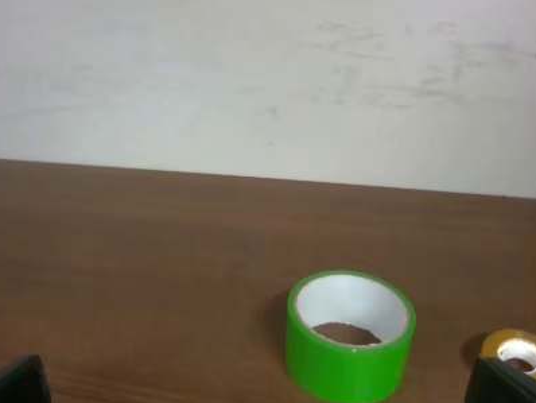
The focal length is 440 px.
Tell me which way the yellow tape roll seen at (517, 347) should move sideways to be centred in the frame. left
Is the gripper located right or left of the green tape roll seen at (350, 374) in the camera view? left
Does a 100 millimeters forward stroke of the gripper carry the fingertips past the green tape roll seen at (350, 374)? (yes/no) no
